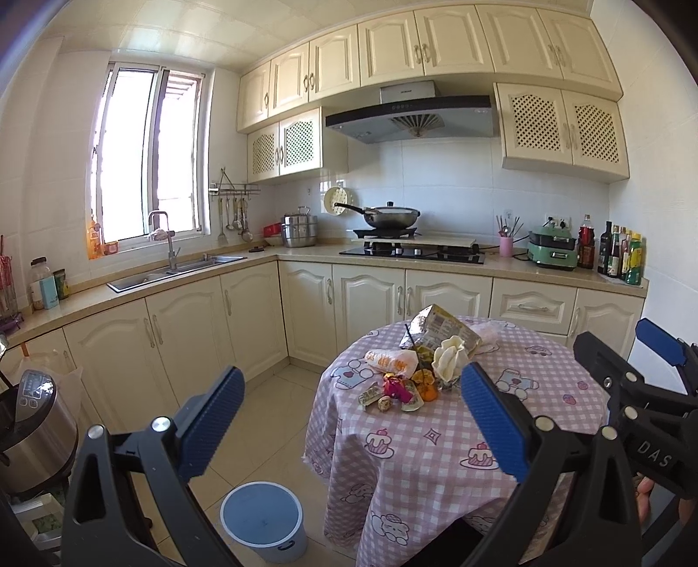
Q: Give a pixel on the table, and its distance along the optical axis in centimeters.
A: (436,458), 29cm
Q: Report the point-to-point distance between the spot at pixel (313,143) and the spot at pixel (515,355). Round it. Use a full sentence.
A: From the spot at pixel (313,143) to the spot at pixel (515,355) it is 167cm.
